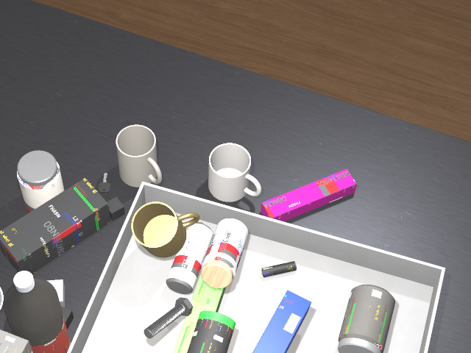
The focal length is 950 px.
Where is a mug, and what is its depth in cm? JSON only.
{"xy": [230, 165], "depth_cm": 195.9}
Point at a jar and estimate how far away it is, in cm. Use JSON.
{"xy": [224, 253], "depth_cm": 173.7}
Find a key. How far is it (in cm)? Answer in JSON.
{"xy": [104, 185], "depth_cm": 193.2}
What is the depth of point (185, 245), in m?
1.80
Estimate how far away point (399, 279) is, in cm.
184.0
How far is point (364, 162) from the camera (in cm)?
199.0
